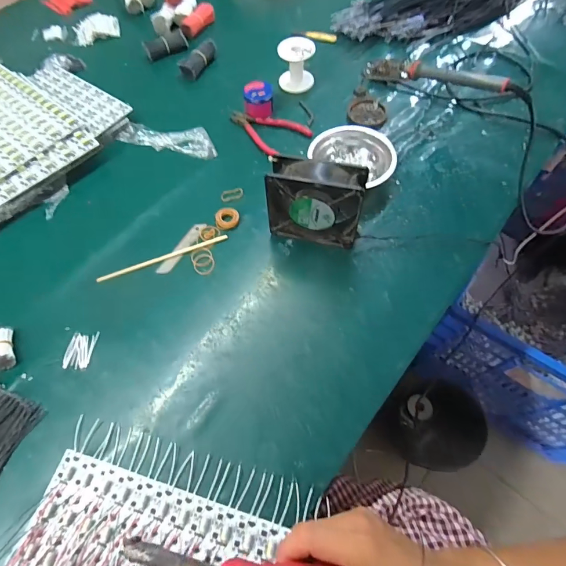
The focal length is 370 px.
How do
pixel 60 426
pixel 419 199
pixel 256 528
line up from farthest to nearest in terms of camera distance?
pixel 419 199
pixel 60 426
pixel 256 528

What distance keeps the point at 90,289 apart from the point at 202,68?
502 millimetres

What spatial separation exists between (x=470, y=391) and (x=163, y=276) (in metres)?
0.848

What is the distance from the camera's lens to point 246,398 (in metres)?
0.425

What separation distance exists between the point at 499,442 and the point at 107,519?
3.169 feet

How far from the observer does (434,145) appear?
1.982ft

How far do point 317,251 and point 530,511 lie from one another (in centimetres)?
91.0

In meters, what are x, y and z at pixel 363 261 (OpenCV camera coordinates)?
(0.110, -0.030, 0.512)

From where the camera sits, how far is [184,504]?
37.4cm

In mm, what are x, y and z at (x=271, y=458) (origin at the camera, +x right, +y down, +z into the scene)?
(-13, 184, 393)

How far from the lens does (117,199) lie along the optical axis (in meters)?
0.570

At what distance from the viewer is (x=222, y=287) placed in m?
0.506

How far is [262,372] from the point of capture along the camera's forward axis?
1.447 ft

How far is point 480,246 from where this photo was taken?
1.696ft

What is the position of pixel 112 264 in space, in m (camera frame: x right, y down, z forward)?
(-0.248, -0.027, 0.517)

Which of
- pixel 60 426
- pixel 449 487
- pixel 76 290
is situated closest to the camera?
pixel 60 426

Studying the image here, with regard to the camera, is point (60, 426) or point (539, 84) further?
point (539, 84)

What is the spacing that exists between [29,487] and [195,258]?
12.64 inches

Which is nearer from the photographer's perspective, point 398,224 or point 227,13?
point 398,224

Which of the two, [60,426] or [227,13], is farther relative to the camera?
[227,13]

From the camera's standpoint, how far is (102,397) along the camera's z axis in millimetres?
430

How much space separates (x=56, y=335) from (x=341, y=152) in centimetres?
50.2

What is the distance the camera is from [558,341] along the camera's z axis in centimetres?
107.7
